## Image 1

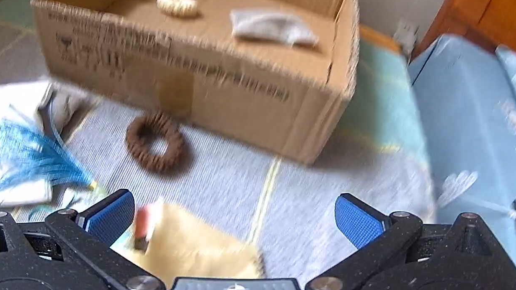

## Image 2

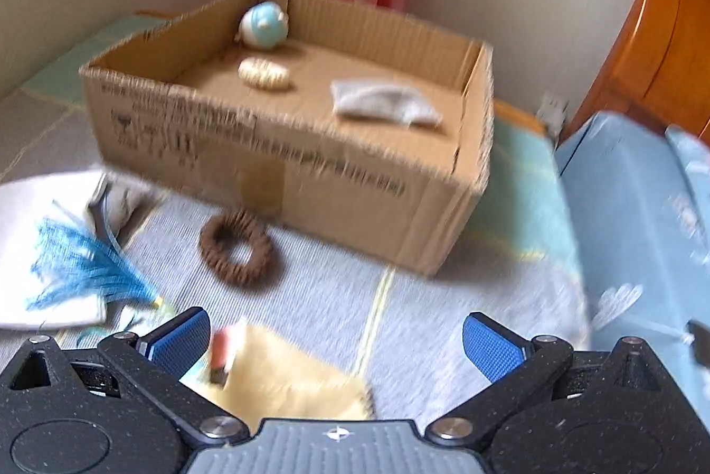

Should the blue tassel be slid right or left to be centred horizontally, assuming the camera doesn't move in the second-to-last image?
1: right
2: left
1
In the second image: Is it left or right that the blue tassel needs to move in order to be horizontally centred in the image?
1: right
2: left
1
